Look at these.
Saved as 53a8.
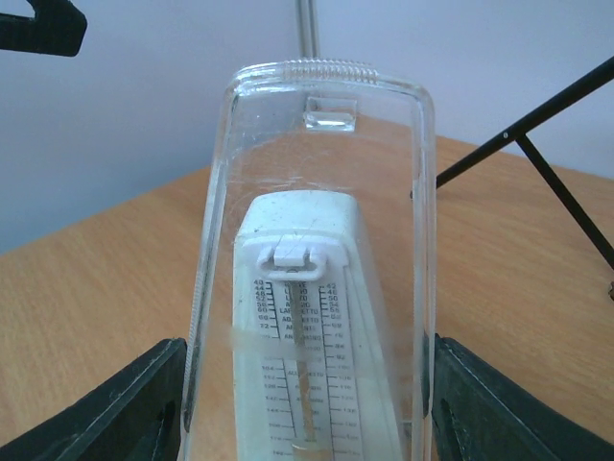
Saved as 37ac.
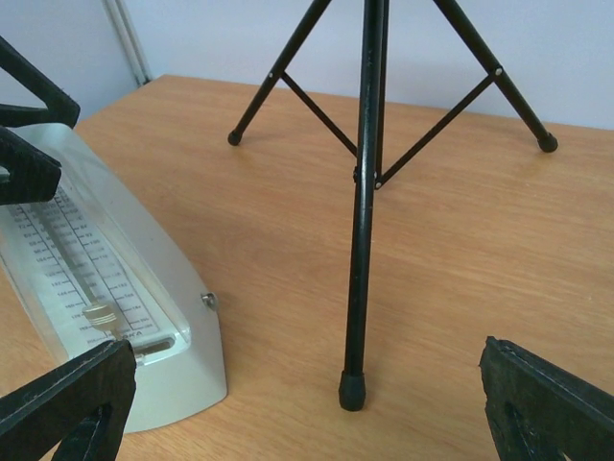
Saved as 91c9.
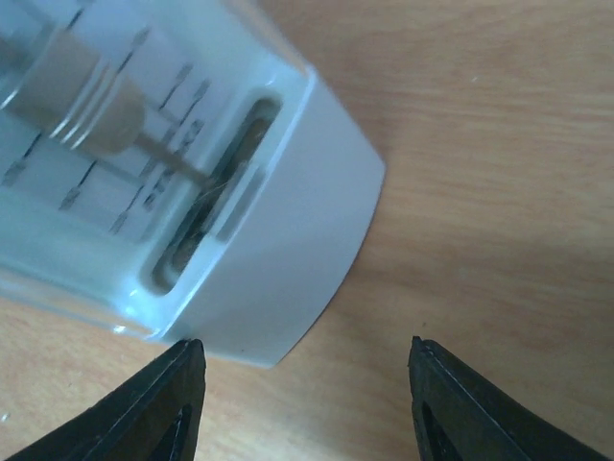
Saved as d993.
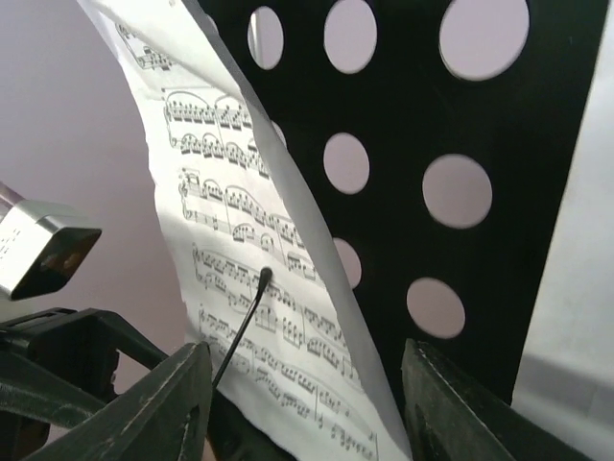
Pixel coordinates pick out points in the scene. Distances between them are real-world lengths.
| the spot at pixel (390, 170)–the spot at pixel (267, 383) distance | 15.9 centimeters |
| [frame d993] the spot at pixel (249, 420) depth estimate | 25.0 centimeters |
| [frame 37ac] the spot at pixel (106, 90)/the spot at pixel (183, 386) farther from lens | the spot at pixel (106, 90) |
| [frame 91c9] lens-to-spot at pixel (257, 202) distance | 9.1 centimeters |
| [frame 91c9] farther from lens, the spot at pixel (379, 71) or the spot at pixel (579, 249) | the spot at pixel (379, 71) |
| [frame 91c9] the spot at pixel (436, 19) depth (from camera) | 16.2 centimeters |
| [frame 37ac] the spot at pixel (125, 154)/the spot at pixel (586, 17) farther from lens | the spot at pixel (125, 154) |
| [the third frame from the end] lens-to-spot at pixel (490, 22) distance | 46.4 centimeters |
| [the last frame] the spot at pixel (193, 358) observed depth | 8.1 centimeters |
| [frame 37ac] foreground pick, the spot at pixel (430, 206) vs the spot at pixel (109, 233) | the spot at pixel (109, 233) |
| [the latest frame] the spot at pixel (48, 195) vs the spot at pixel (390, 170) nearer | the spot at pixel (390, 170) |
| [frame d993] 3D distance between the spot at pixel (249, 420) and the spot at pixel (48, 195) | 42.9 centimeters |
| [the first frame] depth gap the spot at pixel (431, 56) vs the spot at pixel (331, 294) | 45.6 centimeters |
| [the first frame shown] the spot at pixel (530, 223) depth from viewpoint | 41.6 centimeters |
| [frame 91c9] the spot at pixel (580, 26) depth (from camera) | 14.1 centimeters |
